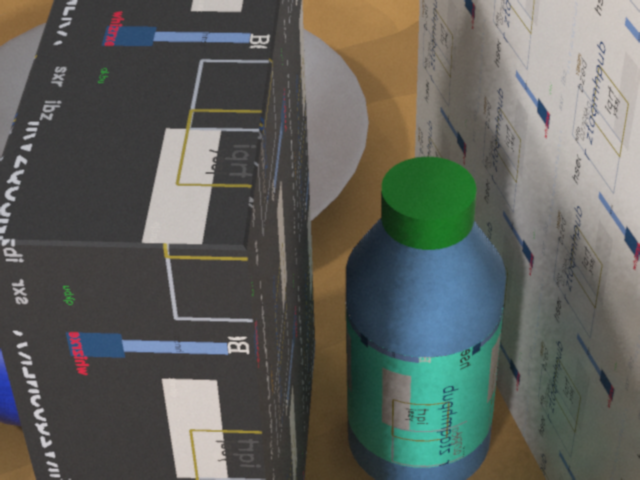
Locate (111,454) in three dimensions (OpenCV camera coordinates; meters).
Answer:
(-0.053, 0.054, 0.361)

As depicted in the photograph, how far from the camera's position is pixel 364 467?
52.2 centimetres

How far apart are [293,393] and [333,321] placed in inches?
4.89

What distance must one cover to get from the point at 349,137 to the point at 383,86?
67mm

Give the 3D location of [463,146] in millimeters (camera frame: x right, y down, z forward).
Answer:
(53, -34, 522)

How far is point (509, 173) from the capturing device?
0.48m

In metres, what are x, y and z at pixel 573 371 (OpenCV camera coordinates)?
(0.083, 0.043, 0.465)

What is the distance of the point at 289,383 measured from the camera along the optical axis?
1.435 ft

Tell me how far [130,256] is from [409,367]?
177 mm

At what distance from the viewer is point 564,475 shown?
0.50m

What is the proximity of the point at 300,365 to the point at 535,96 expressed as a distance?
4.79 inches

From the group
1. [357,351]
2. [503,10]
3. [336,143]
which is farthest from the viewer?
[336,143]

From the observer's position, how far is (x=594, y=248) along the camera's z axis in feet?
1.39

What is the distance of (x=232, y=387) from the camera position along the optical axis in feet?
1.11

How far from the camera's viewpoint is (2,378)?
50.0 cm

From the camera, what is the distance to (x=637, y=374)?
41.5 centimetres

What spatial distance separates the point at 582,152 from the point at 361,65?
0.29 m

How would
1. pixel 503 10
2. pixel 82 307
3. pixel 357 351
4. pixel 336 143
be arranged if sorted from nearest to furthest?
pixel 82 307, pixel 503 10, pixel 357 351, pixel 336 143

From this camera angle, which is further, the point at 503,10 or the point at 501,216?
the point at 501,216

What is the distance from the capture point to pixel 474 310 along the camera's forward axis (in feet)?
1.50

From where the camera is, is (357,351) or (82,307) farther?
(357,351)

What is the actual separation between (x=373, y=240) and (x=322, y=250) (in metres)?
0.15

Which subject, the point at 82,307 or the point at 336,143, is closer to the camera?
the point at 82,307
